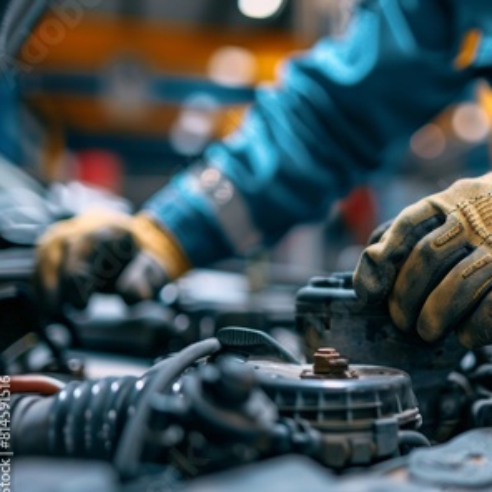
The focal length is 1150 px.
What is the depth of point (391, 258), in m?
0.816
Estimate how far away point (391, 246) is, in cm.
81.4
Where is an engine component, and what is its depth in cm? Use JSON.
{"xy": [346, 406], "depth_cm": 69.1}
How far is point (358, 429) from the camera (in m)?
0.691
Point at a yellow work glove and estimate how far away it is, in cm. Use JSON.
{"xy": [491, 258], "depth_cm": 80.6}
